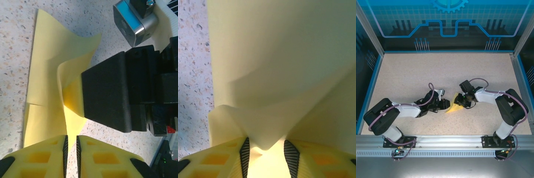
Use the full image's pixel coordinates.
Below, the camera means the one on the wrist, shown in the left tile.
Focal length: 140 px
> From where the fingers are now, what move reaches the paper at (46, 74)? Give all three directions. Reply in plain English.
0.027 m left, 0.018 m up and 0.072 m forward in the hand's frame.
